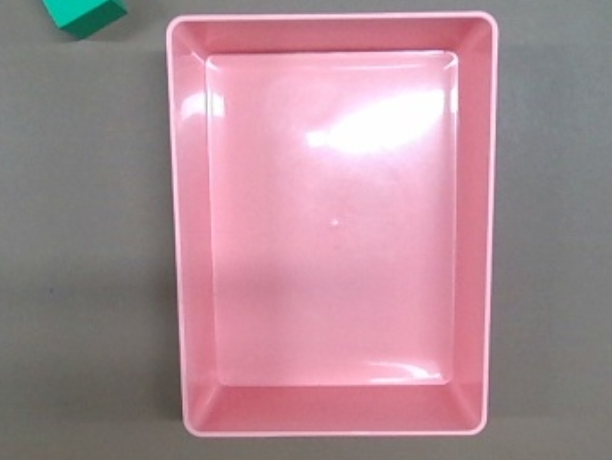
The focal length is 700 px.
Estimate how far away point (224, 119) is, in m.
0.604
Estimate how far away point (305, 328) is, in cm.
63.7
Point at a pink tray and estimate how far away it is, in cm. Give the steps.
Position in the image: (333, 135)
Edge pixels: (177, 226), (490, 223)
Size in pixels = √((490 − 177)² + (226 − 223)²) = 313 px
Real size ≈ 24.4 cm
Distance = focal length × real size ÷ size in pixels = 700 × 24.4 ÷ 313 = 54.6 cm
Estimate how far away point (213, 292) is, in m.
0.633
